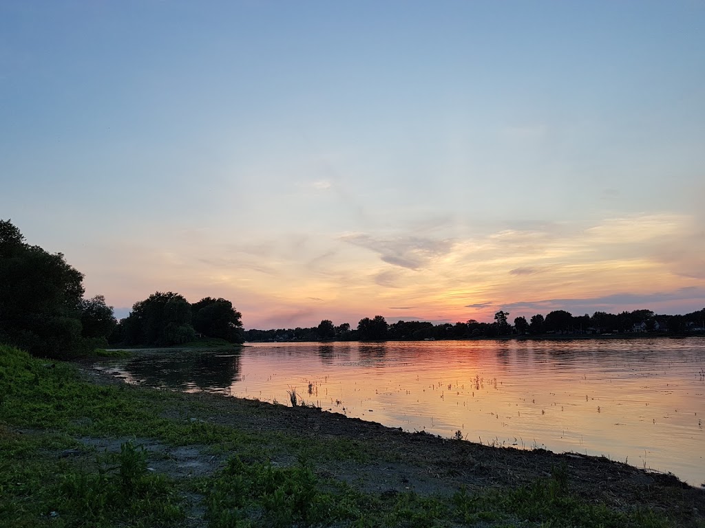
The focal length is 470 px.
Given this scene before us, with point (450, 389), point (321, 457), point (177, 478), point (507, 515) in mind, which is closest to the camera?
point (507, 515)

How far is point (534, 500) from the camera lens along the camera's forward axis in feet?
25.7

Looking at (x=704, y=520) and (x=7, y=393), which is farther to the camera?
(x=7, y=393)

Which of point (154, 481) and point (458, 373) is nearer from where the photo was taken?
point (154, 481)

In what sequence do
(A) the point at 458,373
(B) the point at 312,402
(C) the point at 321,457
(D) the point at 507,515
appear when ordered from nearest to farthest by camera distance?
(D) the point at 507,515 < (C) the point at 321,457 < (B) the point at 312,402 < (A) the point at 458,373

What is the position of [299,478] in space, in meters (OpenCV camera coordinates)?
(-0.85, 3.46, 7.53)

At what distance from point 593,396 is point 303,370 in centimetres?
2985

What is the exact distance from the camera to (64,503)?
23.0 ft

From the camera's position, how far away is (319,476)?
922cm

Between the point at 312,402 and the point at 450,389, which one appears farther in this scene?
the point at 450,389

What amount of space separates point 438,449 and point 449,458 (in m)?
1.47

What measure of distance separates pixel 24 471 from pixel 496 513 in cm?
843

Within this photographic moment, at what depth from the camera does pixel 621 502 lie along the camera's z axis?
8.82 metres

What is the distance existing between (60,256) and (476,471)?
54674 mm

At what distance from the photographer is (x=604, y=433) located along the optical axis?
54.9ft

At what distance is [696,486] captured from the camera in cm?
1087

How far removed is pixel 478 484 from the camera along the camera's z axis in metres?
9.59

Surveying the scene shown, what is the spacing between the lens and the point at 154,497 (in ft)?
24.7

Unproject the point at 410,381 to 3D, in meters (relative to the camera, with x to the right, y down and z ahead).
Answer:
(4.42, 8.92, 35.41)

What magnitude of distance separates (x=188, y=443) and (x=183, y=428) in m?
1.85

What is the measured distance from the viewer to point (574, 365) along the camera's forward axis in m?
44.5

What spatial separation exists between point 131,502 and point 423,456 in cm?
735

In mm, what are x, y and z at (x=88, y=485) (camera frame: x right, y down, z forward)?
(-4214, 3544, 7438)
